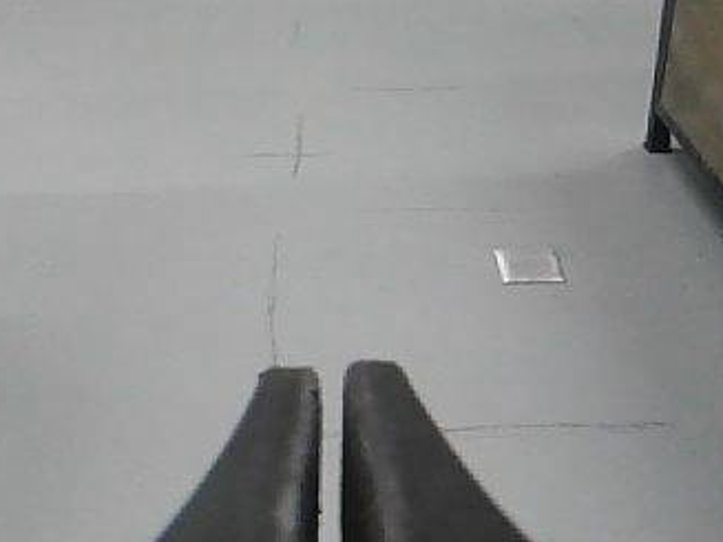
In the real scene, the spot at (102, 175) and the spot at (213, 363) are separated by 0.8 m, point to point.
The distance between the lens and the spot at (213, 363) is 1.8 m.
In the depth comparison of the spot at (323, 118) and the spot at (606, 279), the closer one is the spot at (606, 279).
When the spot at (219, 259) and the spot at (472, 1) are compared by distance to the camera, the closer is the spot at (219, 259).
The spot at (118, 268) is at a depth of 2.1 m.
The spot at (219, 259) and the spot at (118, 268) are 0.2 m apart.
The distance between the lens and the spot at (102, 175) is 2.4 m.
